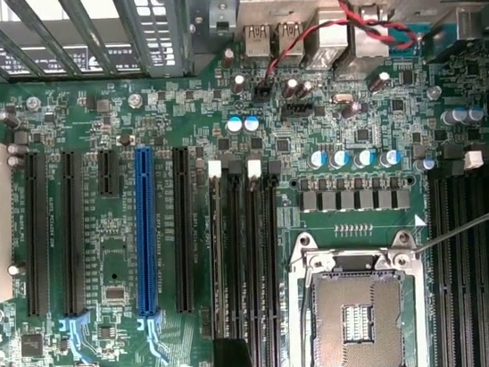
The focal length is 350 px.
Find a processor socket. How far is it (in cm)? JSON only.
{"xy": [360, 322], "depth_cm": 19.5}
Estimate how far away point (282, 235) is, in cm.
19.8
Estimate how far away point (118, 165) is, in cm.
19.9
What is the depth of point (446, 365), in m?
0.191
